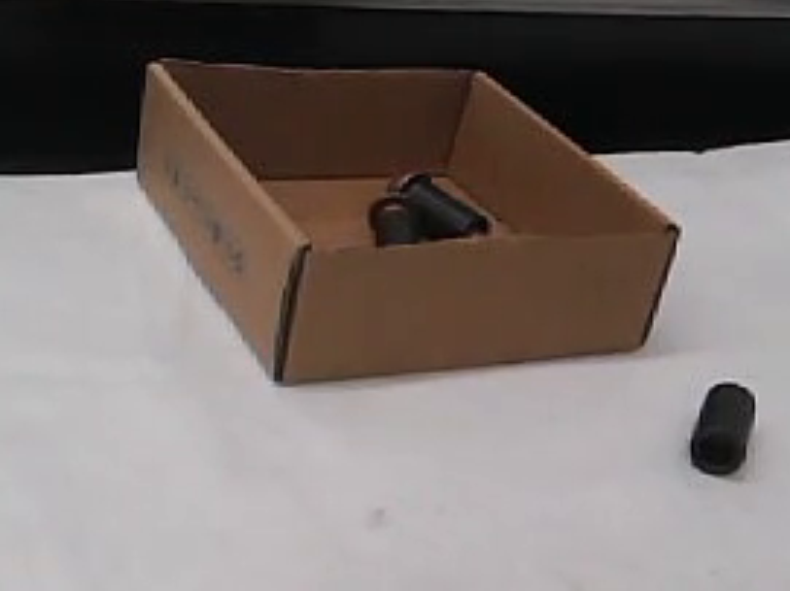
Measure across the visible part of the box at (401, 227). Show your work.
Actual span: about 18.8 cm
Edges: (165, 220), (678, 237)
Span in pixels = sqrt((678 - 165)^2 + (237 - 220)^2) = 513 px
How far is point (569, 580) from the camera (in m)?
0.409
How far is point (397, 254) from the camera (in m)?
0.462
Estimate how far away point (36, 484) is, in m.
0.404
